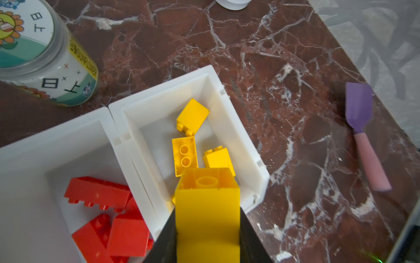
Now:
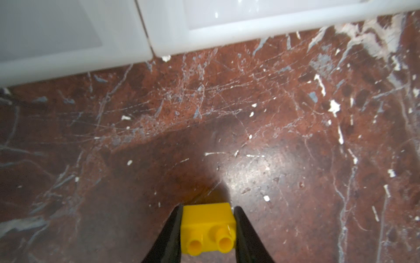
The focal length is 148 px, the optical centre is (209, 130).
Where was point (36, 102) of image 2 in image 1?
out of view
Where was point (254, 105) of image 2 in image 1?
out of view
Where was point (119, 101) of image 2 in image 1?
out of view
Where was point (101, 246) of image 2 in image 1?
out of view
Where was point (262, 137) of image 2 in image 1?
out of view
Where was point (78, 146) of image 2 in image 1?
out of view
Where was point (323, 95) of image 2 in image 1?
out of view
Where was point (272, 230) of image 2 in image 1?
out of view
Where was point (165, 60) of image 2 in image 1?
out of view
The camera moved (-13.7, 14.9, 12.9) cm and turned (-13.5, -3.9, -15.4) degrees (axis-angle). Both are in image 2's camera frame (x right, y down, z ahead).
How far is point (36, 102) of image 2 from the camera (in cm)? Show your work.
Same point in image 1: out of view, so can't triangulate
Depth ≈ 8.2 cm
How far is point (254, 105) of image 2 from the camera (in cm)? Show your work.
Same point in image 1: out of view, so can't triangulate
Depth ≈ 10.3 cm
